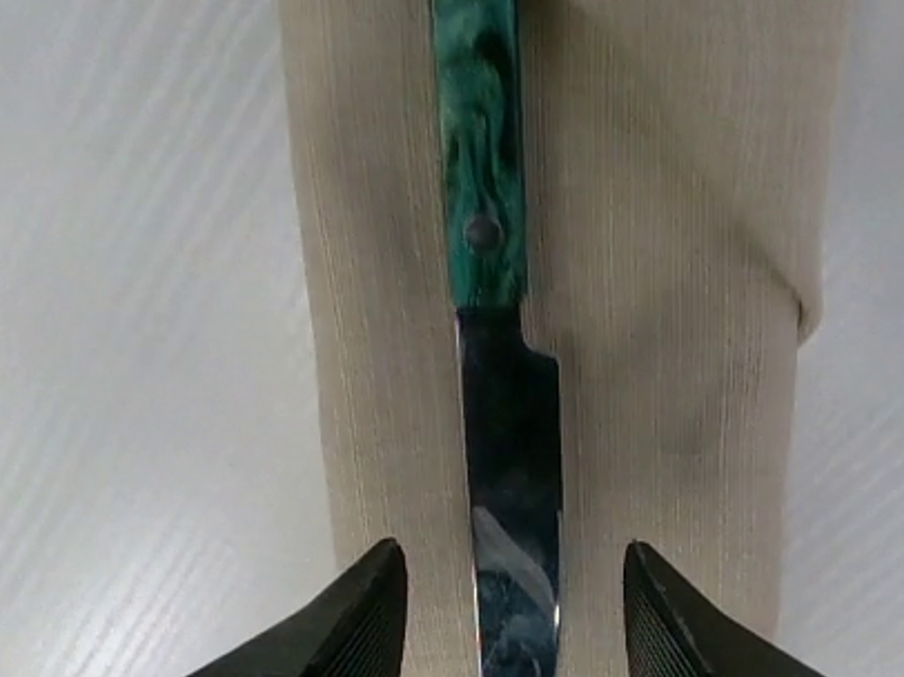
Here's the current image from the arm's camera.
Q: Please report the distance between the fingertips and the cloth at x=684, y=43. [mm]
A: Around 86 mm
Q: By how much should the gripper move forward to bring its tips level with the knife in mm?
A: Around 22 mm
